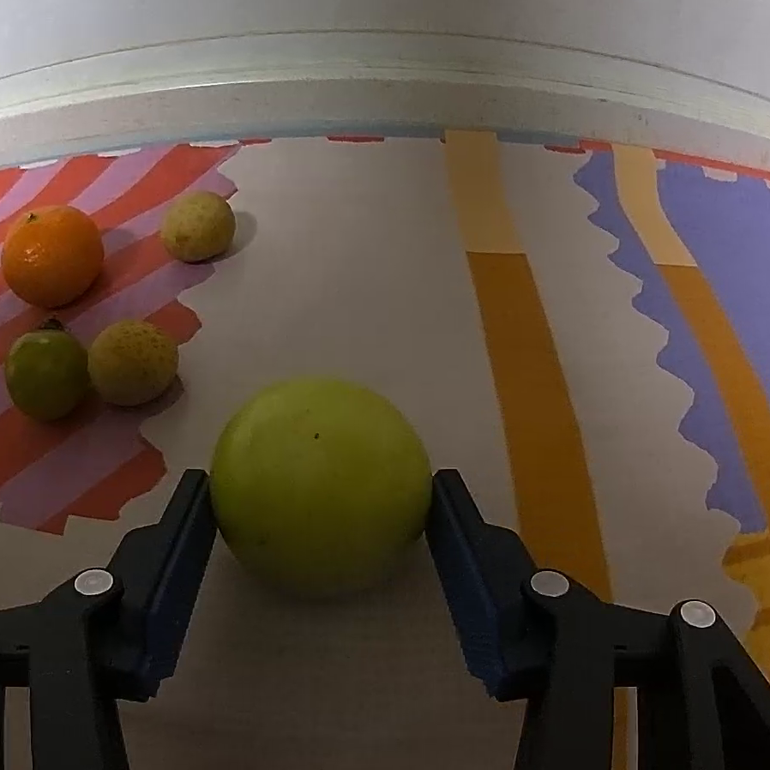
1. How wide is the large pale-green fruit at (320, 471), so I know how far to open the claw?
0.04 m.
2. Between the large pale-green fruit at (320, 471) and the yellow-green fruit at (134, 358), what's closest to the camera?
The large pale-green fruit.
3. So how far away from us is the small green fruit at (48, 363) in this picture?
0.14 m.
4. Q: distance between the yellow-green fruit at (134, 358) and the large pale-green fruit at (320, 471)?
0.08 m.
